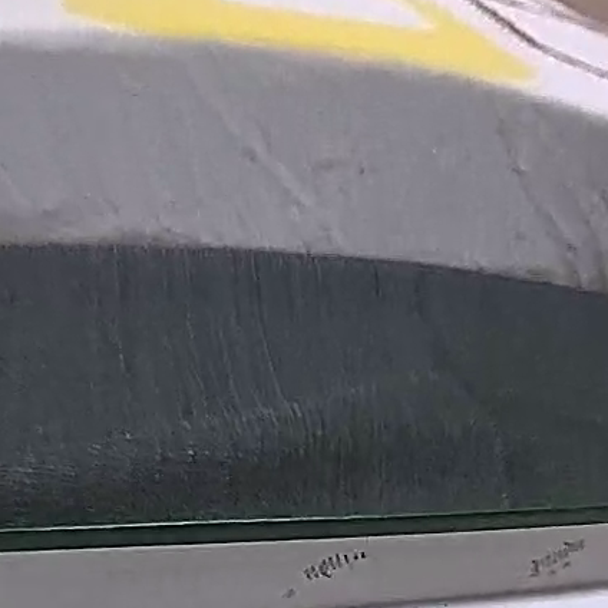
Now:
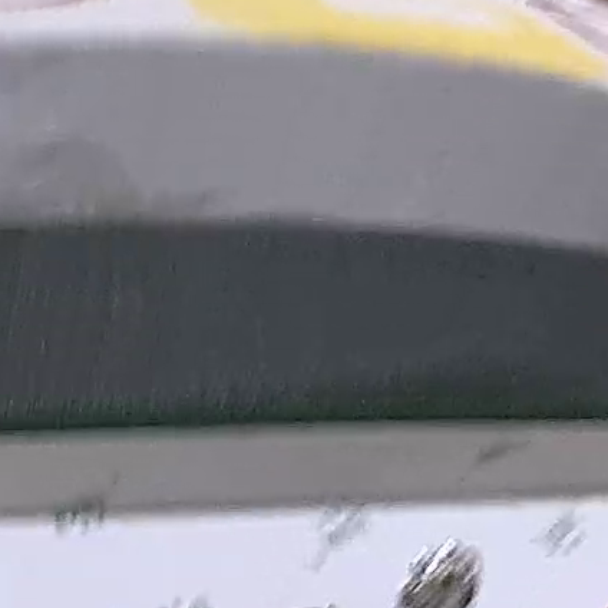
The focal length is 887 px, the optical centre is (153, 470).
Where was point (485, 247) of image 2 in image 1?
[371, 273]
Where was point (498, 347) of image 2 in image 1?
[370, 400]
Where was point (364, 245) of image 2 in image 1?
[231, 273]
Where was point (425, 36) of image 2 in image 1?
[316, 34]
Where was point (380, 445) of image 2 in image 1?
[185, 563]
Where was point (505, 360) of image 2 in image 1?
[377, 417]
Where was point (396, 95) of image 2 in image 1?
[276, 102]
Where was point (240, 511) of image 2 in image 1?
out of view
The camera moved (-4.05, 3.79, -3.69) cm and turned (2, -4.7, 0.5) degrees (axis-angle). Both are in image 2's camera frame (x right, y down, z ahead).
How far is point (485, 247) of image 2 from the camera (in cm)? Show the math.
Same point in image 1: (371, 273)
Lens distortion: too large to triangulate
Depth by eye ~ 44.3 cm
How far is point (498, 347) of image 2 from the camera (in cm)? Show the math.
Same point in image 1: (370, 400)
Lens distortion: too large to triangulate
Depth by eye ~ 36.9 cm
